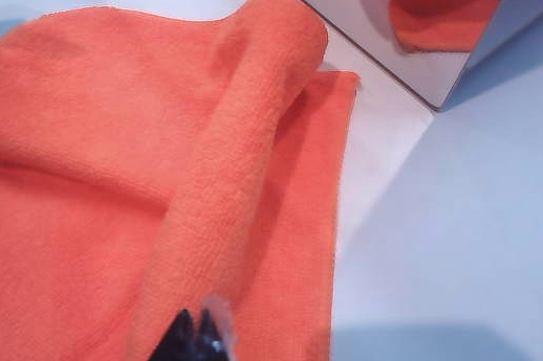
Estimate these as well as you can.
Is the cloth at [136, 165] sitting left or right of the fingertips? -> left
What's the approach-axis offset to the cloth at [136, 165] from the fingertips? -> 13.1 centimeters
